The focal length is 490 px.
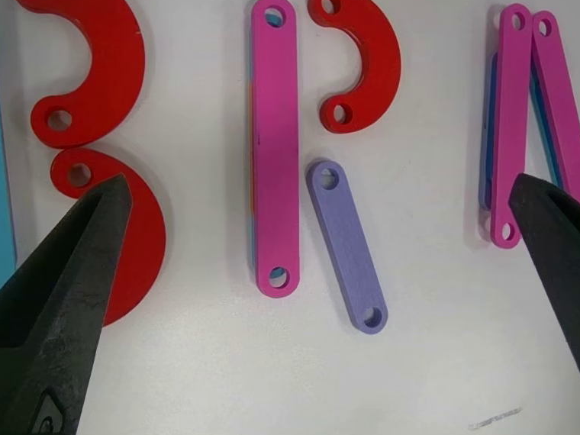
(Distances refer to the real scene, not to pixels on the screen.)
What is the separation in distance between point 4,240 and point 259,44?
0.13 m

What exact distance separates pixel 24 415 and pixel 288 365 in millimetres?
175

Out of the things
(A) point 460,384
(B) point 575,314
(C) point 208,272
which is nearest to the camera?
(B) point 575,314

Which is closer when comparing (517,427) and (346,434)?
(346,434)

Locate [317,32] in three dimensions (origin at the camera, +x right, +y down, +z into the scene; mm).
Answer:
(13, -87, 230)

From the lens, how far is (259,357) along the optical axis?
22.7 centimetres

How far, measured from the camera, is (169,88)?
0.21 metres

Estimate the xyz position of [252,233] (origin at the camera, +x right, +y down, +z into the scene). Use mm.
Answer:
(-17, 7, 222)

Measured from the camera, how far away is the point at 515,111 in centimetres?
26.3

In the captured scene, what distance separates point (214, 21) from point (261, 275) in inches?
4.41

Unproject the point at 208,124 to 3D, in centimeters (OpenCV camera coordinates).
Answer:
(-3.5, -4.0, 21.3)

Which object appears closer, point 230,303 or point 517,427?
point 230,303

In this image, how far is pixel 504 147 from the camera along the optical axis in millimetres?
261

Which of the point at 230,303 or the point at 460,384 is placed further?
the point at 460,384

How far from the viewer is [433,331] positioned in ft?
0.87

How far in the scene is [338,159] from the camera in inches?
9.37

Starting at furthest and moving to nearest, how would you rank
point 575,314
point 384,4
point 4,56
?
point 384,4, point 4,56, point 575,314

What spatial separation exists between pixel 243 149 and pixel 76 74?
0.07 m

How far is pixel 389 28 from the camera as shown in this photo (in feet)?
0.78

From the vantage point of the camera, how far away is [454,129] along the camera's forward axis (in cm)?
26.4

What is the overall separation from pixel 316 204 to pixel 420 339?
0.10 meters

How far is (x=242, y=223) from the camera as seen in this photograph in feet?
0.73

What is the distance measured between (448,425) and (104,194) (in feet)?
0.78
